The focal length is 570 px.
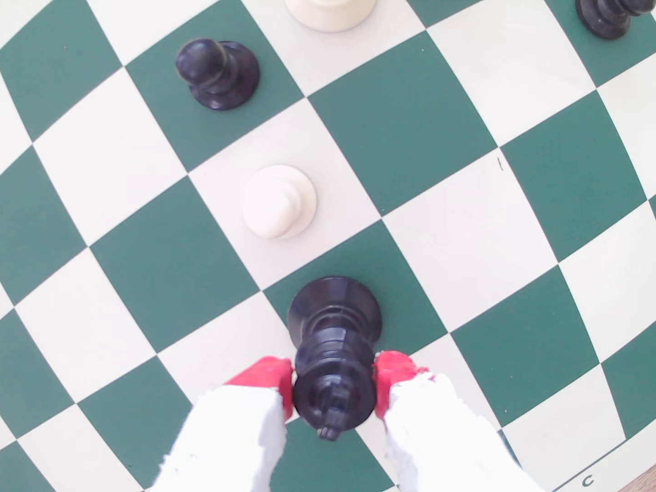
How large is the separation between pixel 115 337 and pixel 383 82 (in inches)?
3.91

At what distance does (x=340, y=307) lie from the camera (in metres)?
0.134

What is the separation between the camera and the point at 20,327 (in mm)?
146

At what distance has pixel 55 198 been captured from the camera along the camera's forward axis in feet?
0.458

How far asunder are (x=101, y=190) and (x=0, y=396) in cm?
8.1

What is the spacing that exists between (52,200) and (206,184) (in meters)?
0.046

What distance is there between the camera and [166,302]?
144 millimetres

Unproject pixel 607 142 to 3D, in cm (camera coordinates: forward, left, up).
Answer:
(13.6, -7.8, 2.9)

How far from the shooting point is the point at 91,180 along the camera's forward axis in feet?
0.455

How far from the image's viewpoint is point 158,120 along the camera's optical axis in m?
0.136

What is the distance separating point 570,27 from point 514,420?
0.114m

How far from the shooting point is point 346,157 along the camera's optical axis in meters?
0.138

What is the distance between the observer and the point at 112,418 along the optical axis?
0.151m

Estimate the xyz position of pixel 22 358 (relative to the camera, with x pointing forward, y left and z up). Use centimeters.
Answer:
(14.8, 9.5, -3.5)

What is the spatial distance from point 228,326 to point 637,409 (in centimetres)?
13.1

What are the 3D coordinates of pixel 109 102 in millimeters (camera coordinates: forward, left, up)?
(135, 58, 38)

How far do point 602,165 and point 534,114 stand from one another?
0.082 feet

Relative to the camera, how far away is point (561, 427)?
0.493 ft
